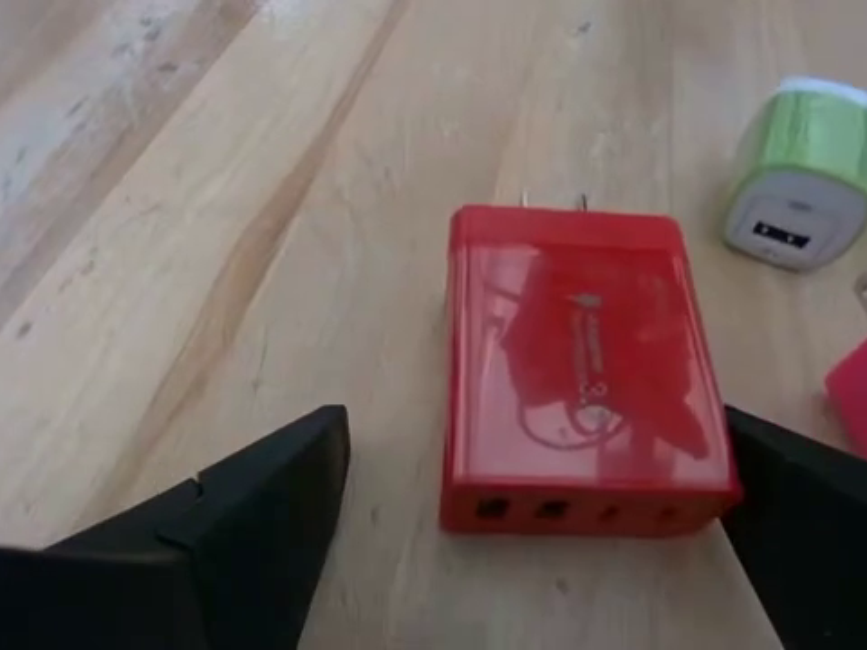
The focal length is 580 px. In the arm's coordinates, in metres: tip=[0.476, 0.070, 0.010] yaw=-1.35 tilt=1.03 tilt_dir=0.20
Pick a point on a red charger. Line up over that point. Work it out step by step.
Red charger: at (586, 369)
Spot straight below the gripper: (522, 424)
Gap right in the image ≈ 0.007 m
Gap up in the image ≈ -0.002 m
Image right, in the arm's axes = (cos(yaw), sin(yaw)) = (cos(-1.35), sin(-1.35)) = (0.219, -0.976)
Image up, in the arm's axes = (-sin(yaw), cos(yaw)) = (0.976, 0.219)
Move = gap right × image right + gap up × image up = 0.007 × (0.219, -0.976) + (-0.002) × (0.976, 0.219) = (0.000, -0.007) m
New position = tip + move = (0.476, 0.070) + (0.000, -0.007) = (0.476, 0.063) m
Length of the move = √(0.000² + (-0.007)²) = 0.007 m
Lined up already (within 0.02 m)? 0.007 < 0.02, so yes
